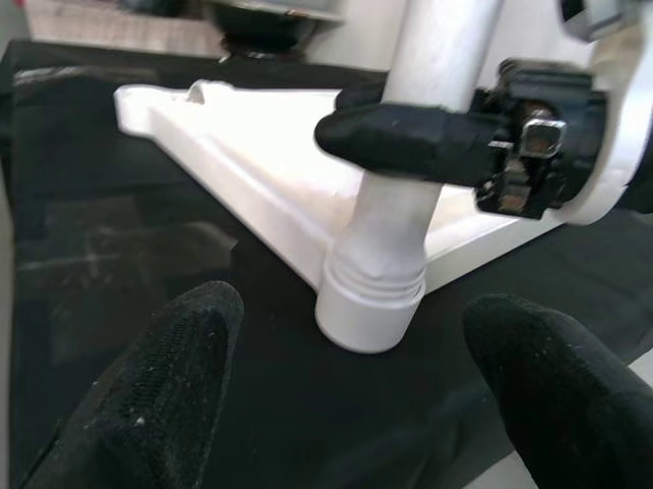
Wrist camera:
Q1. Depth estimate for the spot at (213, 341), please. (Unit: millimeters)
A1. 80

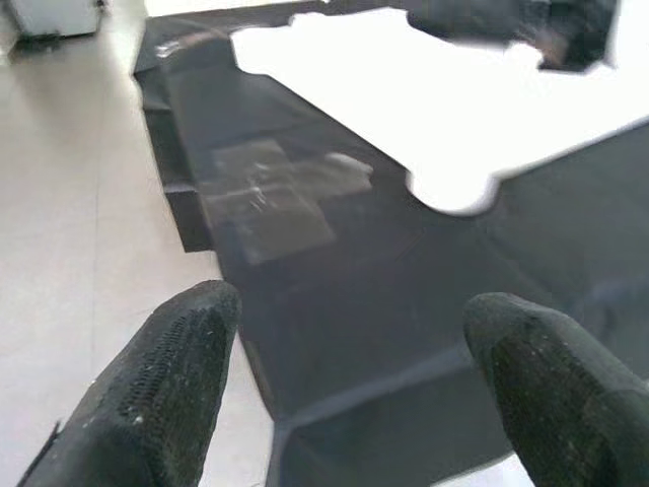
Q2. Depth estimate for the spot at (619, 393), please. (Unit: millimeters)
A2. 60

